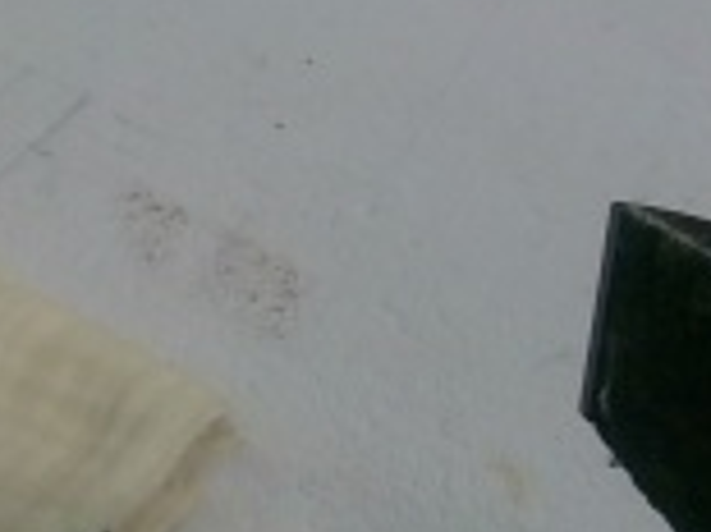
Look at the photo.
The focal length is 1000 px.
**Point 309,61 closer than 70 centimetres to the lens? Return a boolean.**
true

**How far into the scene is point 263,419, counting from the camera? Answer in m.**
0.191

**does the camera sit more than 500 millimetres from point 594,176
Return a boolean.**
false

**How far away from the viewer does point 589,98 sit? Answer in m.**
0.280

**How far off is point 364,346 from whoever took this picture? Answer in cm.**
20.8

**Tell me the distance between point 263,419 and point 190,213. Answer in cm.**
5.6

